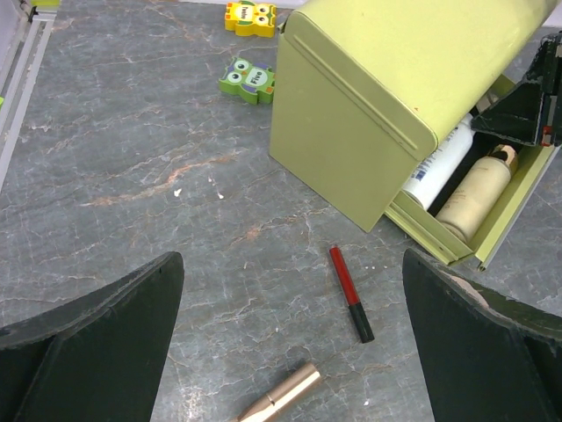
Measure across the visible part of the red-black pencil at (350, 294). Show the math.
Physical size ≈ 10.0 cm
Edges: (332, 247), (368, 341)
Size in the image = √((368 - 332)² + (341 - 247)²) = 101 px
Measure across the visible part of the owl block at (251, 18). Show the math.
Physical size ≈ 7.0 cm
Edges: (225, 17), (275, 19)
Size in the image = √((275 - 225)² + (19 - 17)²) = 50 px
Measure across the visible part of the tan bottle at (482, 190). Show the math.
Physical size ≈ 4.1 cm
Edges: (463, 178), (496, 200)
Size in the image = √((496 - 463)² + (200 - 178)²) = 40 px
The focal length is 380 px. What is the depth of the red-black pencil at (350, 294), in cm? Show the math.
Depth = focal length · physical size / size in the image = 380 · 10.0 / 101 = 37.6 cm
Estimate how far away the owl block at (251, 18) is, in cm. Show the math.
Depth = focal length · physical size / size in the image = 380 · 7.0 / 50 = 53.2 cm
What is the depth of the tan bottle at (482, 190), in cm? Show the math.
Depth = focal length · physical size / size in the image = 380 · 4.1 / 40 = 38.9 cm
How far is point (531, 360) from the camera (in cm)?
6.9
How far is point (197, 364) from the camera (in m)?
0.349
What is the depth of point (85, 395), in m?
0.078
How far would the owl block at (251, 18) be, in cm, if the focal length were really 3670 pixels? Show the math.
Depth = focal length · physical size / size in the image = 3670 · 7.0 / 50 = 513.8 cm
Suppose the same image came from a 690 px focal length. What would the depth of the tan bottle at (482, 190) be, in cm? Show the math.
Depth = focal length · physical size / size in the image = 690 · 4.1 / 40 = 70.7 cm
